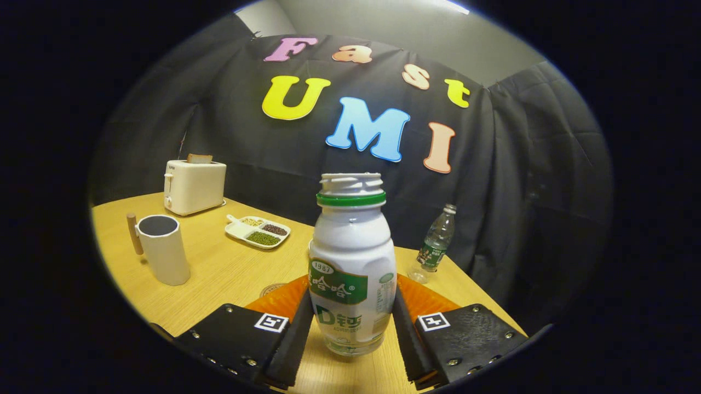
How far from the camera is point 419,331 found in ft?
0.194

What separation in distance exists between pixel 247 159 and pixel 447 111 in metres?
1.050

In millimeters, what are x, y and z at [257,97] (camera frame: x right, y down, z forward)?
(-497, -625, 652)

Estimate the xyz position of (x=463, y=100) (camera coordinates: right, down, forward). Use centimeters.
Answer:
(65.9, -71.8, 75.9)

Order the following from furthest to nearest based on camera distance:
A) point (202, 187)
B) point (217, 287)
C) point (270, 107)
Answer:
point (270, 107) > point (202, 187) > point (217, 287)

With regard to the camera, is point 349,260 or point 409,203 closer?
point 349,260

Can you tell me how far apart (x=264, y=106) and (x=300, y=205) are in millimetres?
594

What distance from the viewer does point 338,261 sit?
84 millimetres

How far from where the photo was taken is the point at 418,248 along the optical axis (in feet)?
2.681

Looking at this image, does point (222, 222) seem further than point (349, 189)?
Yes

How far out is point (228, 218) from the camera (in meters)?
0.391

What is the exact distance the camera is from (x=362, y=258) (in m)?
0.084

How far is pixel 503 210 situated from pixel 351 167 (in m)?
0.784

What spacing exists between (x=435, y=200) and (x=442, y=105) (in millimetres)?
607

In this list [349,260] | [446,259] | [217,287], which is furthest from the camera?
[446,259]

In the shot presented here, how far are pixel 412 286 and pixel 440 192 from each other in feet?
2.586

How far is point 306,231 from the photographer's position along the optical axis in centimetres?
53.5

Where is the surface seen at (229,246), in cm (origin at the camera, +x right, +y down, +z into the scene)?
(-25.9, 10.0, 29.4)

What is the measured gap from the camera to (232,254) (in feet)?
0.887

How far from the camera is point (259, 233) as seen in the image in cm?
38.3

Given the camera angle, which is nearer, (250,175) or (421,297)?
(421,297)

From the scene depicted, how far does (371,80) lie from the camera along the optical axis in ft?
2.291

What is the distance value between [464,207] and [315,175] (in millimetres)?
735
